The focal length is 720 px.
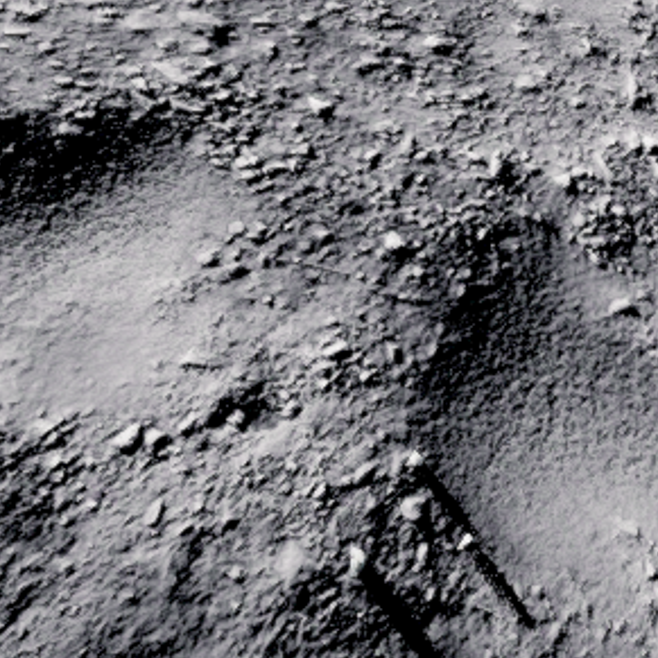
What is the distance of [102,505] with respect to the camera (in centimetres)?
141

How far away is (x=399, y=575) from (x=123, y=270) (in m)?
0.88

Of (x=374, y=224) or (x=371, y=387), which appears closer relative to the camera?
(x=371, y=387)

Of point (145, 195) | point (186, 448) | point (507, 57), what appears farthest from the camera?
point (507, 57)

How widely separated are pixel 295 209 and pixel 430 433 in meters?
0.68

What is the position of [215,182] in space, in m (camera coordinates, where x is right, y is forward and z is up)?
(-0.27, 1.87, 0.37)

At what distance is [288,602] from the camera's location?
1.40m

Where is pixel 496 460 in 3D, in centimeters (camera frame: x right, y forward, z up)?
(40, 166, -30)

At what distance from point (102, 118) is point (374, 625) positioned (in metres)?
1.34

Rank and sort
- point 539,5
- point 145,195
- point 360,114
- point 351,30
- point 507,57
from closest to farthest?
point 145,195
point 360,114
point 351,30
point 507,57
point 539,5

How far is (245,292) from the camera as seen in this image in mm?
1720

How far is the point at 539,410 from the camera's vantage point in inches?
69.4

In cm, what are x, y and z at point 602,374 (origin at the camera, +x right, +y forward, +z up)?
(75, 188, -12)

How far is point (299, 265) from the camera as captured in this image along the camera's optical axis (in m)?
1.80

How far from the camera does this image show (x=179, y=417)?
1.53m

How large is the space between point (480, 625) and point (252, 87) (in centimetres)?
152

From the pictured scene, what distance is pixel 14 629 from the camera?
1284 mm

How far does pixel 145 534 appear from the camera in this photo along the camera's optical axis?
1.40 metres

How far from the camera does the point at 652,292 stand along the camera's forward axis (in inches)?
82.8

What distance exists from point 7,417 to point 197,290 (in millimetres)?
452

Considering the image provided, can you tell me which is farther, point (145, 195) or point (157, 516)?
point (145, 195)

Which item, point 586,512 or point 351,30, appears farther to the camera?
point 351,30

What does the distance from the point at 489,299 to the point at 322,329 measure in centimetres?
49
